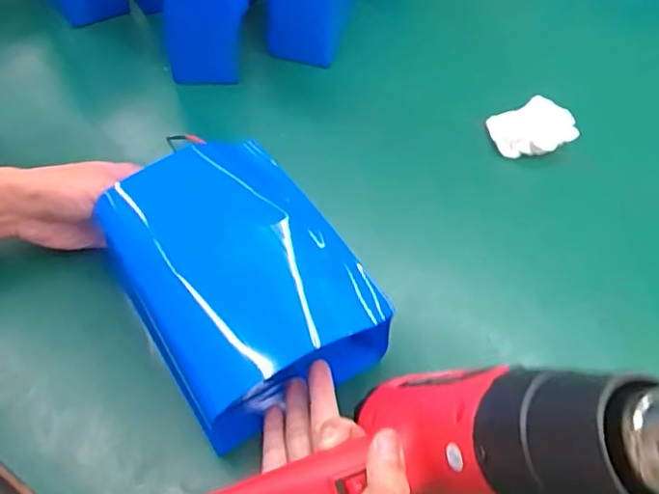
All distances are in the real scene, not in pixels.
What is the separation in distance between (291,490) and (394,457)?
0.059 metres

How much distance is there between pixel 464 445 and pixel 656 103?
59.3cm

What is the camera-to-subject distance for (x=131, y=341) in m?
0.511

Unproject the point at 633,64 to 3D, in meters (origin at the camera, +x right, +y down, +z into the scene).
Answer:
(0.383, -0.230, 0.779)

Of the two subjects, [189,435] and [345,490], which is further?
[189,435]

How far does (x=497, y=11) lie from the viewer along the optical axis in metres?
0.842

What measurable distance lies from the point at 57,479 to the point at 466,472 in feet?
1.021

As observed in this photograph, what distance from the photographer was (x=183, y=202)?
1.583 feet

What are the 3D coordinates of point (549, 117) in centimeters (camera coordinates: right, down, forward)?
(22.7, -13.4, 63.9)

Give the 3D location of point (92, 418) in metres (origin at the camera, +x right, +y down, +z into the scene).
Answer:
(-0.184, 0.133, 0.480)

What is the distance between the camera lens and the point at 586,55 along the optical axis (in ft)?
2.641

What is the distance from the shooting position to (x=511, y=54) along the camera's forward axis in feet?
2.557

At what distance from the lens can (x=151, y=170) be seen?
0.479 m

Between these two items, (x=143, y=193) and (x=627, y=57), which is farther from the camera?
(x=627, y=57)

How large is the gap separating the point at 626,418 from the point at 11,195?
44.5cm

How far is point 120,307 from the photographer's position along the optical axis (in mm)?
523

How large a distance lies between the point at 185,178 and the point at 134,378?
0.167m

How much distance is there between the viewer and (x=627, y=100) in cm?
73.5

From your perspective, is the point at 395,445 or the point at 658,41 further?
the point at 658,41

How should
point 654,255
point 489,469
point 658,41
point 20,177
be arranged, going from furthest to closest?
point 658,41 → point 654,255 → point 20,177 → point 489,469

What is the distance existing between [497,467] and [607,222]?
420 millimetres

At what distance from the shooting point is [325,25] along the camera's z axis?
0.680m

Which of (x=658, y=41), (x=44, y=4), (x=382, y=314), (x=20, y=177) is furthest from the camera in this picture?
(x=658, y=41)
